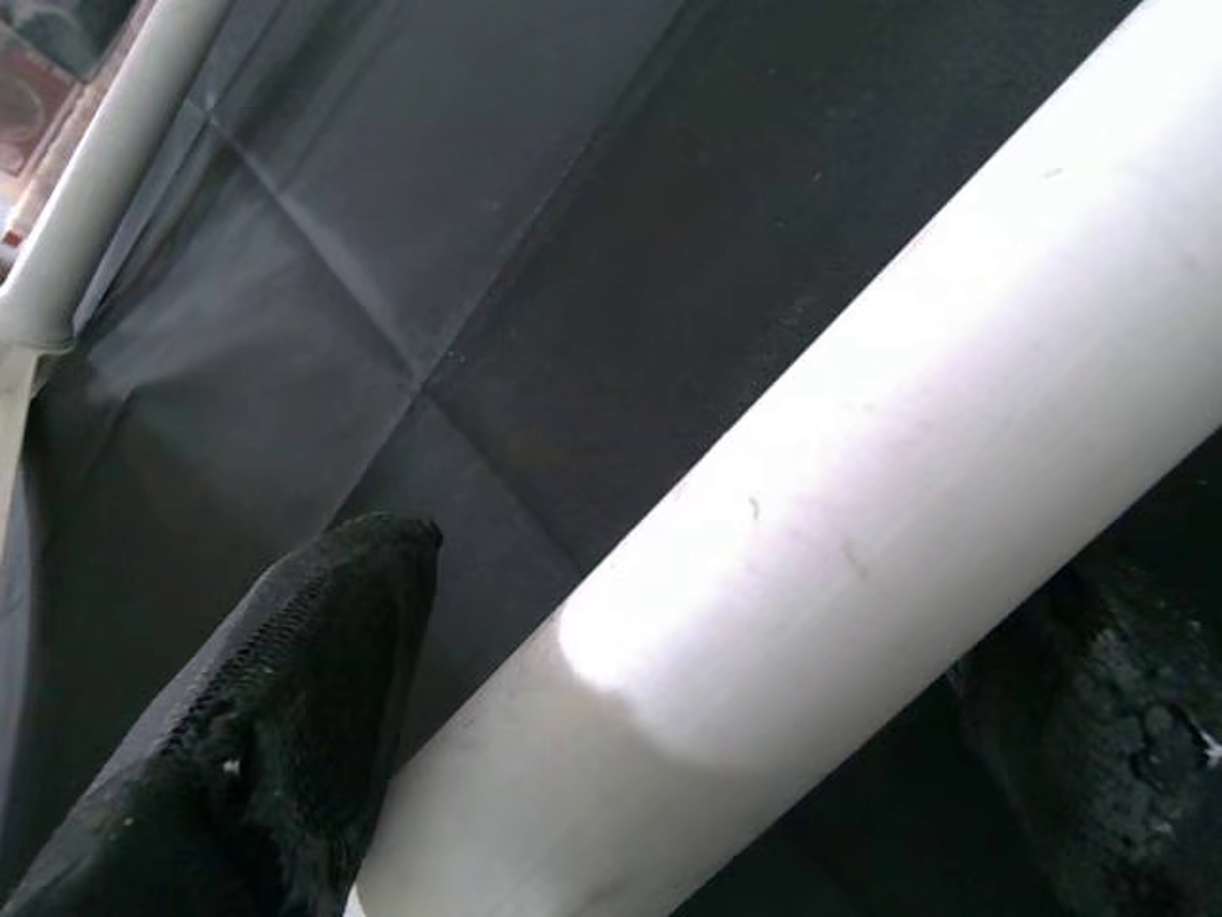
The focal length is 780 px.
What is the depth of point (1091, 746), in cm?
6.5
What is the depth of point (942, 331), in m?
0.07
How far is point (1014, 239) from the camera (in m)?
0.07
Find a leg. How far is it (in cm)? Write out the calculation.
Position in the image: (860, 495)
Edges: (748, 412), (981, 638)
Span in the image = sqrt((981 - 748)**2 + (638 - 412)**2) = 325 px
Physical span ~ 3.1 cm
Depth = focal length * physical span / span in the image = 780 * 3.1 / 325 = 7.4 cm
